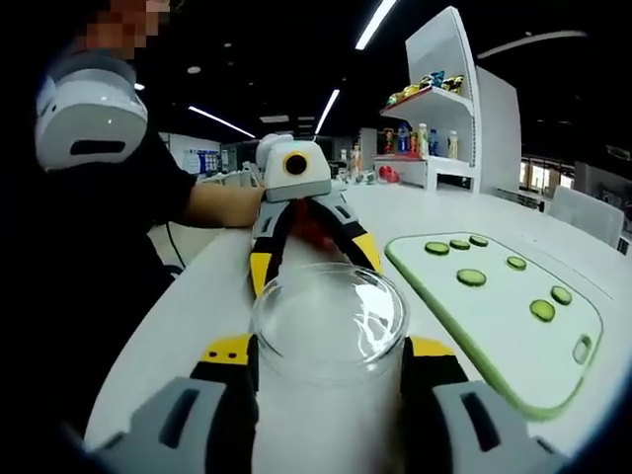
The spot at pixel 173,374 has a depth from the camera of 8.4 cm.
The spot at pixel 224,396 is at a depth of 5.0 cm.
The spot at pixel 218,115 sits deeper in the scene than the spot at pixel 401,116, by 315.6 cm.
